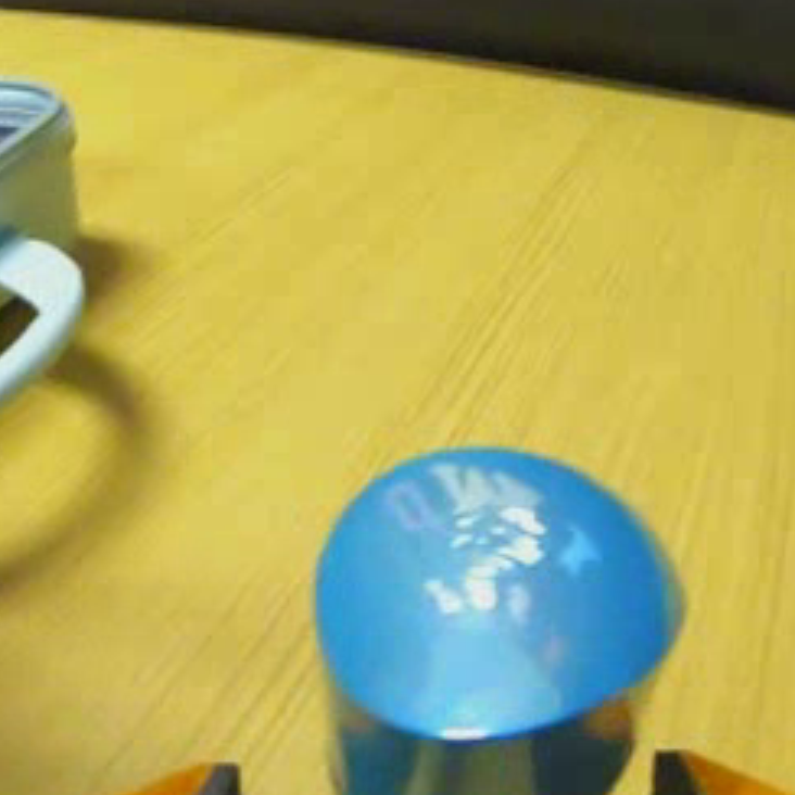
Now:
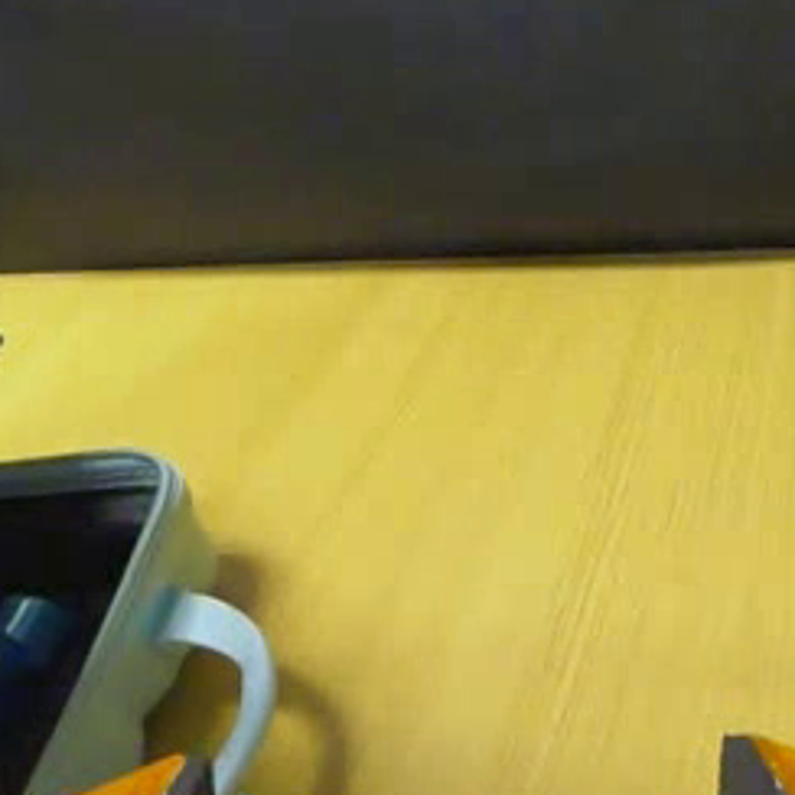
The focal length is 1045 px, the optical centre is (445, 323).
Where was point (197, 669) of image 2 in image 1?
[4, 322]
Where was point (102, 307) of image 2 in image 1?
[32, 34]
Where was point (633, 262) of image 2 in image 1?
[598, 85]
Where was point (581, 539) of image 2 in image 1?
[491, 282]
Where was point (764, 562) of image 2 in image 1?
[695, 336]
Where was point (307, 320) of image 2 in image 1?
[243, 75]
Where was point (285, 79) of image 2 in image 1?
out of view
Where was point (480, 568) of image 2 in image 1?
[370, 290]
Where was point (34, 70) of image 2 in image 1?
out of view
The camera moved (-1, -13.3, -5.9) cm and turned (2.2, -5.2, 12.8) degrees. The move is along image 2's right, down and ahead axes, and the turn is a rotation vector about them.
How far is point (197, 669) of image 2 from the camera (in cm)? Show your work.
Match in image 1: (4, 322)
Lens distortion: too large to triangulate
Depth by eye ≈ 47.0 cm
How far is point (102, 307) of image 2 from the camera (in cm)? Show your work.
Match in image 1: (32, 34)
Lens distortion: too large to triangulate
Depth by eye ≈ 84.2 cm
